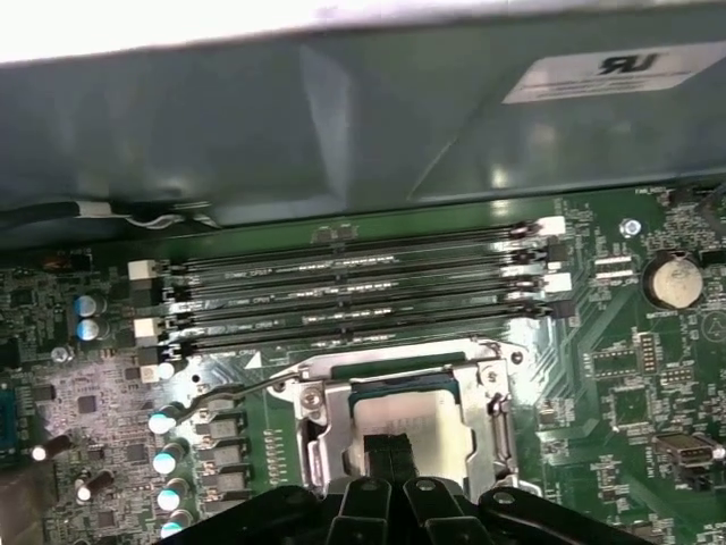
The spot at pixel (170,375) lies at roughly 17 centimetres from the camera.
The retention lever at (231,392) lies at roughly 17 centimetres from the camera.
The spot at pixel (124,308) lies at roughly 17 centimetres from the camera.
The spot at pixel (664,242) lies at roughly 18 centimetres from the camera.
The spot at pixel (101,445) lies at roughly 17 centimetres from the camera.
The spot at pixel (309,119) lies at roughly 8 centimetres from the camera.
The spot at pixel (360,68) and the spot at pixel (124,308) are 15 centimetres apart.
